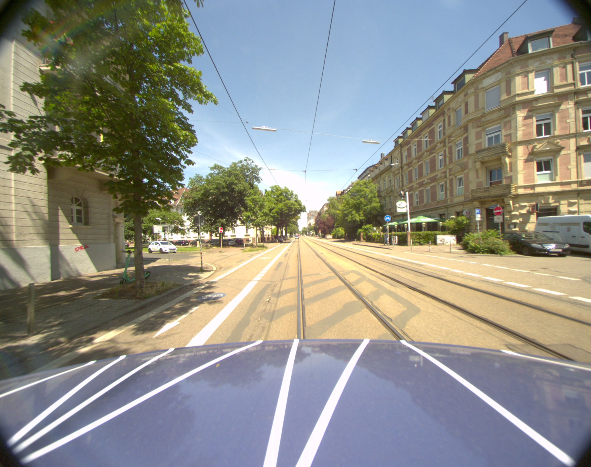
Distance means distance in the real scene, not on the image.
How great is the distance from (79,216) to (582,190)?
3247 cm

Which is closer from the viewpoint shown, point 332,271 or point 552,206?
point 332,271

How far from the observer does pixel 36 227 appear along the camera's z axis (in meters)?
7.16

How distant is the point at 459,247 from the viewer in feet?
62.0

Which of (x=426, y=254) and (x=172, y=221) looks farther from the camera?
(x=172, y=221)

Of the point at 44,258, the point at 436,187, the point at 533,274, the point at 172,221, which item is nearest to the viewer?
the point at 44,258

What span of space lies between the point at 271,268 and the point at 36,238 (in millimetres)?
8589

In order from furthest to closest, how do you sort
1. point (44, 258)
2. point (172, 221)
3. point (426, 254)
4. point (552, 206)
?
point (172, 221), point (552, 206), point (426, 254), point (44, 258)

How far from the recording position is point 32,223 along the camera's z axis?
23.2 feet

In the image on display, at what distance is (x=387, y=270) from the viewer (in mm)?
9195

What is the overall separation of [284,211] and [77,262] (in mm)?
34070

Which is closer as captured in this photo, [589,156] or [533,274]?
[533,274]

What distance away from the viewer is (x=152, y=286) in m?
7.56

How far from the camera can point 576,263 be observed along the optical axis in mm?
10227

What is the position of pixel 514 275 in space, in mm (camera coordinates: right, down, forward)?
(8110, 1453, 7710)

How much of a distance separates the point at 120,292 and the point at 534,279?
13.7 m

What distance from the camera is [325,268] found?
10.4 m

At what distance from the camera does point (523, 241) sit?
13.1 m

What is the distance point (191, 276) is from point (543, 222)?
2342 cm

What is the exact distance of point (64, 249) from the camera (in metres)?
8.21

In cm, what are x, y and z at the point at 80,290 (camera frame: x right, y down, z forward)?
(-708, 180, 681)

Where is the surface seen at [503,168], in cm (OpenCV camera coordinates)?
(1798, -585, 1805)

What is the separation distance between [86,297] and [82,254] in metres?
4.15
